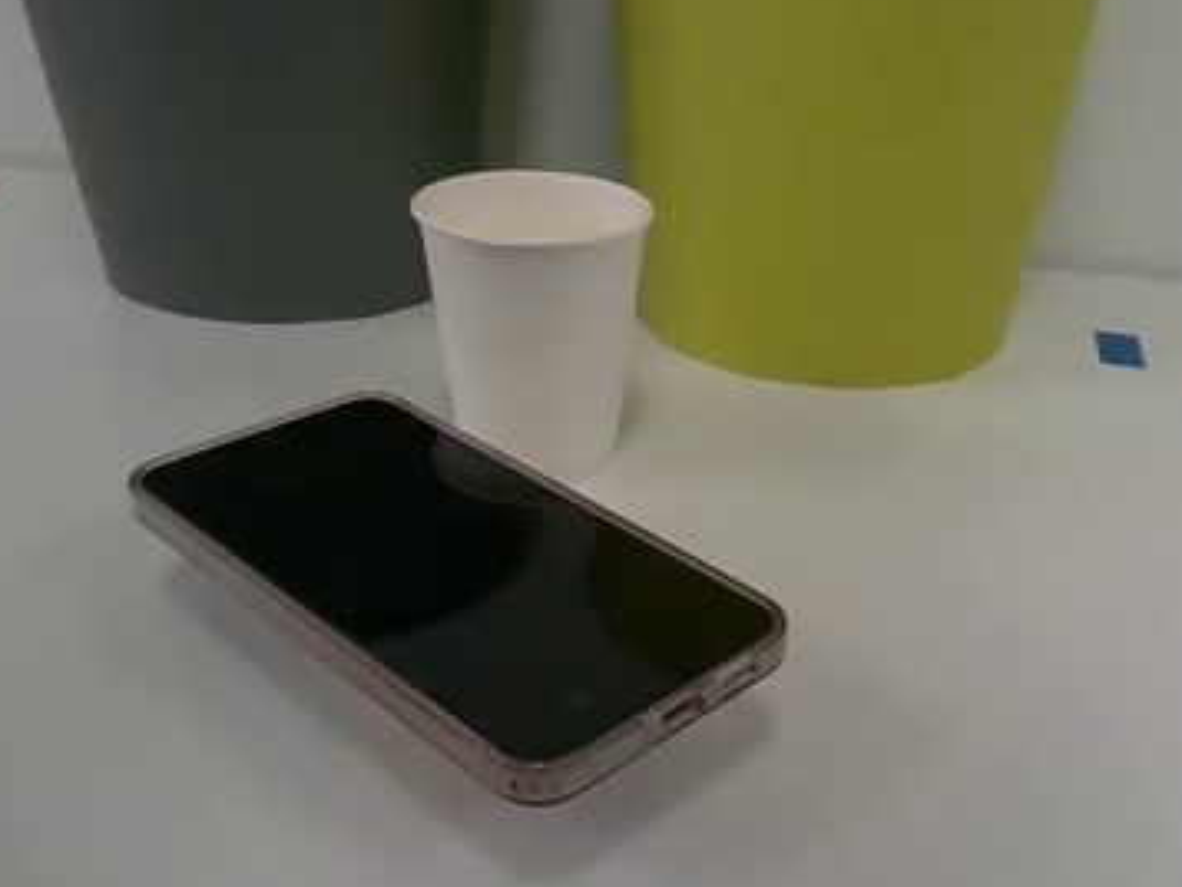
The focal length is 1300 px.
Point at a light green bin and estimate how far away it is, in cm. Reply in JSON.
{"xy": [872, 14], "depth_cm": 41.5}
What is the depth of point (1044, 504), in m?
0.428
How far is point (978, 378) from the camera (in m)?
0.514
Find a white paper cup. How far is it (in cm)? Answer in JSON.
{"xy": [531, 312], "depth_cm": 37.4}
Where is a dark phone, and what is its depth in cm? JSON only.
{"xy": [458, 587], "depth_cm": 29.6}
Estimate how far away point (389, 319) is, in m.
0.523
